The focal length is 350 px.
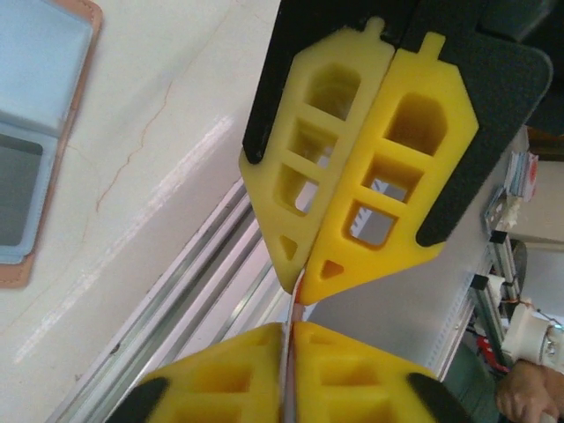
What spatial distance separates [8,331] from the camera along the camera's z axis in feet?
0.615

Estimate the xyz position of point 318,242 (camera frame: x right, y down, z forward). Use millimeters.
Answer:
(9, 8, 83)

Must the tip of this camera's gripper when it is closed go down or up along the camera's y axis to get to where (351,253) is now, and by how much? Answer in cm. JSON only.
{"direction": "up", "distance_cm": 2.5}

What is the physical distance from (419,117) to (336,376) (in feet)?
0.186

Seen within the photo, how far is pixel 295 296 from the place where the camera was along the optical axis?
0.284 feet

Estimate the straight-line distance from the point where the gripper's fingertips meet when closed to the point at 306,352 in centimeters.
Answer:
2.1

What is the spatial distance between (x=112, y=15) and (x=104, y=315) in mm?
182

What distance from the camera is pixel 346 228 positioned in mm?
84

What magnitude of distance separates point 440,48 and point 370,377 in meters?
0.064

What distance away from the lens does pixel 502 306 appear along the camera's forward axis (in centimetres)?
82.8

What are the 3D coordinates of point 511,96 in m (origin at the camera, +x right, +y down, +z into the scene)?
(0.041, -0.021, 0.062)

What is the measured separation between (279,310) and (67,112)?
23.5 cm

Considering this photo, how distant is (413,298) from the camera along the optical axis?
513 mm

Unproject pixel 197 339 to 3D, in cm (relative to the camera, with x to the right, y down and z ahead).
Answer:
(-6.6, 10.1, 27.1)

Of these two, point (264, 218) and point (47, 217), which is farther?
point (47, 217)

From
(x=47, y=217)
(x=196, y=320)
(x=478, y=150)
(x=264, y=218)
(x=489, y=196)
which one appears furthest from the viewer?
(x=489, y=196)

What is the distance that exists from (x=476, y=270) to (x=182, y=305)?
2.053 ft

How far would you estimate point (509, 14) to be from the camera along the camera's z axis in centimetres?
5.9

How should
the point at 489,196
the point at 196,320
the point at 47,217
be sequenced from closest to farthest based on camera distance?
the point at 47,217
the point at 196,320
the point at 489,196

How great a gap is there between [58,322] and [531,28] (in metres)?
0.247

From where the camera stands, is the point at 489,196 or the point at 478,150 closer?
the point at 478,150

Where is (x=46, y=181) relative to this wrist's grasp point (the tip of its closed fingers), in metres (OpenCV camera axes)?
(-0.126, -0.051, 0.087)

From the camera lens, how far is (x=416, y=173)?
0.237 ft

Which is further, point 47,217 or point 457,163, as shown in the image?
point 47,217

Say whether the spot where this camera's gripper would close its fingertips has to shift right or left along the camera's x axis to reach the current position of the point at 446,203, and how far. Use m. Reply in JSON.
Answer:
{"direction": "right", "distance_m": 0.032}

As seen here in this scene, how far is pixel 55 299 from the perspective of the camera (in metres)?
0.200

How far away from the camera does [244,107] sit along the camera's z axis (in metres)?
0.266
